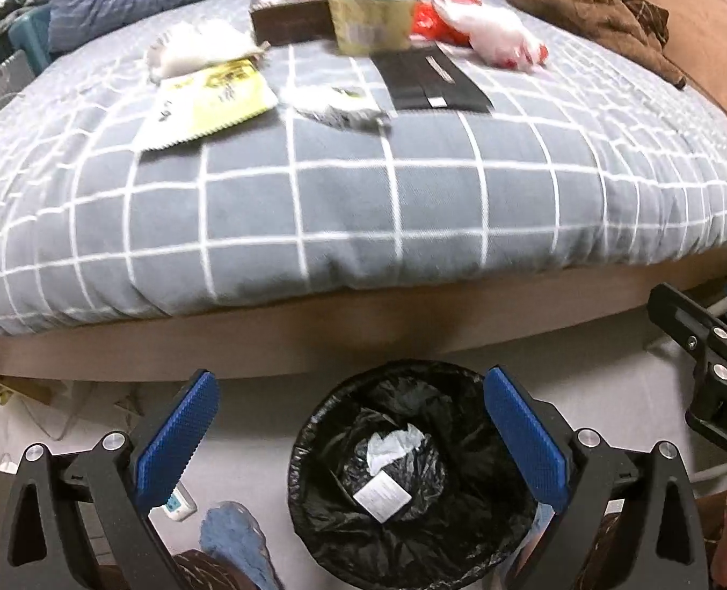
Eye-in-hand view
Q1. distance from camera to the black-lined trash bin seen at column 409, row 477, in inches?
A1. ~19.9 inches

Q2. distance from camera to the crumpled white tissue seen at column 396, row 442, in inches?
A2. ~20.9 inches

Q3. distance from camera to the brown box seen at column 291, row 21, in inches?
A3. ~9.0 inches

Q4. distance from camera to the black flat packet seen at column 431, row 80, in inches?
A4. ~7.1 inches

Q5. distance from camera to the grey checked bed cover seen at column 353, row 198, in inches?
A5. ~6.1 inches

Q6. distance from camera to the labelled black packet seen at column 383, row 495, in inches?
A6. ~18.9 inches

